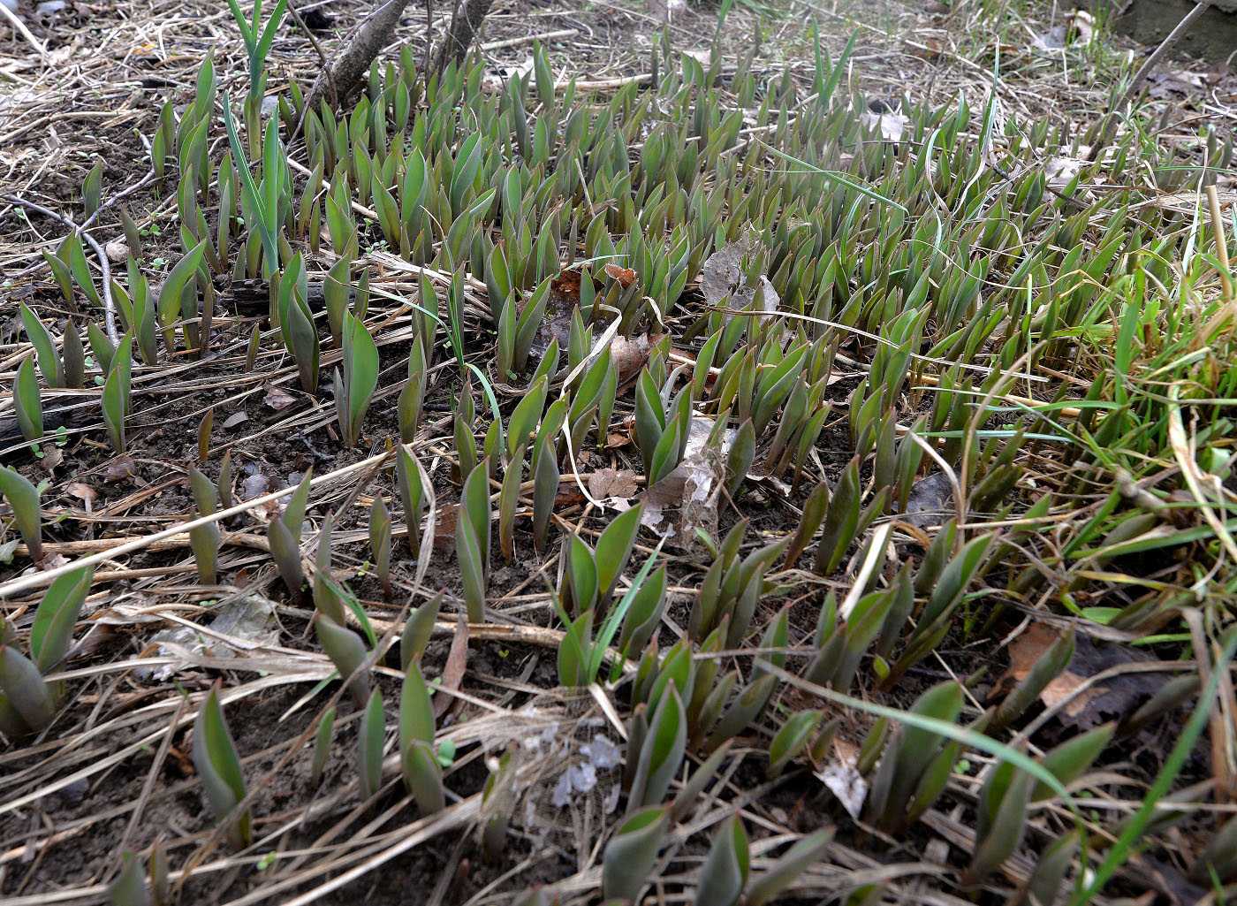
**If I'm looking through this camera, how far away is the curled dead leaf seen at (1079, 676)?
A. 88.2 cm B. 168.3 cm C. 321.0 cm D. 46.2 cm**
D

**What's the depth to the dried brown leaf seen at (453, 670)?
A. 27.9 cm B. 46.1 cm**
B

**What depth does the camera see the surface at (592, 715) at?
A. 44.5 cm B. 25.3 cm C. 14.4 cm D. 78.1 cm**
A

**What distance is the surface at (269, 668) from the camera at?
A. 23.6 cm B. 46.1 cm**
B

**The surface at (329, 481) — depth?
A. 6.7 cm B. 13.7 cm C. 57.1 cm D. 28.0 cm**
C

